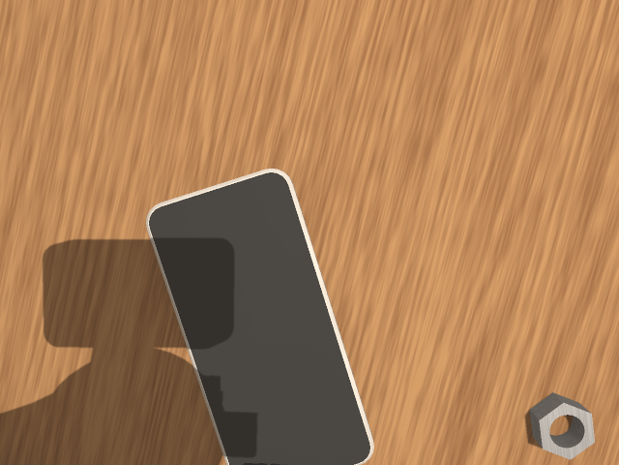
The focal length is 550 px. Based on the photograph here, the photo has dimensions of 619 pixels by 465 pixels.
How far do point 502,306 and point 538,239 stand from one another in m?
0.038

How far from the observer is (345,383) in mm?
280

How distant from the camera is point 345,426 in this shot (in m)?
0.282

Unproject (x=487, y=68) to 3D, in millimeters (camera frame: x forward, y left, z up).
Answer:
(271, -88, 81)

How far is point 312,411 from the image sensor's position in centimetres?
28.2

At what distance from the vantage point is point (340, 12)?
0.271m

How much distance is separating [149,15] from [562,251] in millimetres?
238

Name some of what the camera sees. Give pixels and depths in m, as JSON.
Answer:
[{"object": "nut", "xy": [570, 438], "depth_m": 0.280}, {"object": "phone", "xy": [260, 324], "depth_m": 0.279}]

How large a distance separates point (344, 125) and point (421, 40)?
0.182 ft

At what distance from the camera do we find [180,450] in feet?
0.968

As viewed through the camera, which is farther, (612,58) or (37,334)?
(37,334)

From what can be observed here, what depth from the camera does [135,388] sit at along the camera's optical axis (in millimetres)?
293

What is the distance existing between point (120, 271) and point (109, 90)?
0.303ft

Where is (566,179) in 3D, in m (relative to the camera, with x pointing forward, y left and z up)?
(0.275, -0.128, 0.026)

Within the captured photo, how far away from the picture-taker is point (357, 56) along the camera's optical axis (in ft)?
0.896

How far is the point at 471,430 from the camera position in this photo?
0.288m
